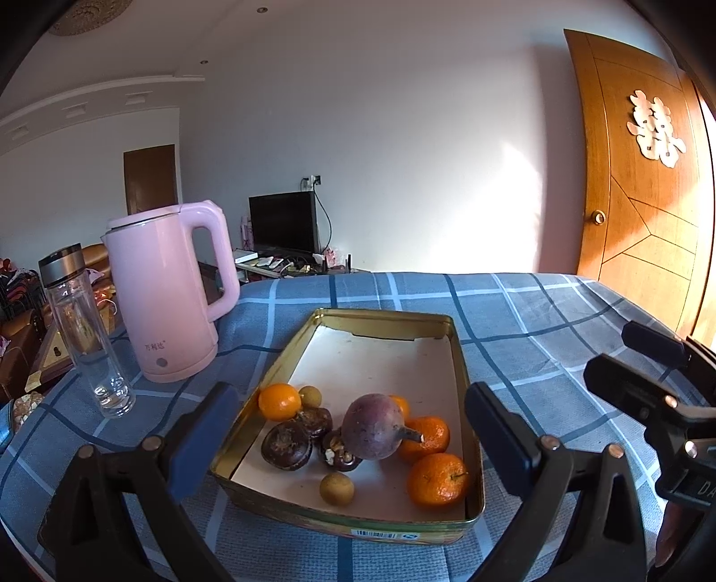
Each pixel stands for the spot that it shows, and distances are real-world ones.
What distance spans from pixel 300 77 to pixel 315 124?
48.5 centimetres

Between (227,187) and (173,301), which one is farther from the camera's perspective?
(227,187)

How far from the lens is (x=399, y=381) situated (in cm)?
31.2

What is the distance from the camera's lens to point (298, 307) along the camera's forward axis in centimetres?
44.5

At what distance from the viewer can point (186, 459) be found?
0.060 m

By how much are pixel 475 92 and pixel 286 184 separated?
1.548m

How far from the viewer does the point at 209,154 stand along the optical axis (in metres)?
2.637

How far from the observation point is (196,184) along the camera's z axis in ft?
10.009

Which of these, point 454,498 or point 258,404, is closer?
point 454,498

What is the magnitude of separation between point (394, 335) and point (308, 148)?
6.020 feet

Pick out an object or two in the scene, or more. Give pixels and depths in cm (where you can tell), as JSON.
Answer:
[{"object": "long gold metal tin", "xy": [456, 353]}, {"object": "short stem", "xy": [411, 434], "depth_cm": 17.7}, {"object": "blue checked cloth", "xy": [528, 313], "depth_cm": 41.8}, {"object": "tall pink plastic kettle", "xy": [165, 295], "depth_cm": 28.6}, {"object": "big orange wooden door", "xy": [640, 197]}, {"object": "dark television", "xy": [283, 221], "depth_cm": 193.6}]

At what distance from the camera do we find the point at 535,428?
220 millimetres

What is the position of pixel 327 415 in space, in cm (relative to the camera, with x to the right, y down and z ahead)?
(-2.1, 10.0, 23.5)

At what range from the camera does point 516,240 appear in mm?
1154

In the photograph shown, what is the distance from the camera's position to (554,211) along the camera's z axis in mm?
971

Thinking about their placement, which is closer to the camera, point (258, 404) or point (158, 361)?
point (258, 404)

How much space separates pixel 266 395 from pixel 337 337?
0.179 meters

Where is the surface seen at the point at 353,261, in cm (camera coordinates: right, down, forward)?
(2.0, -30.6, 184.7)
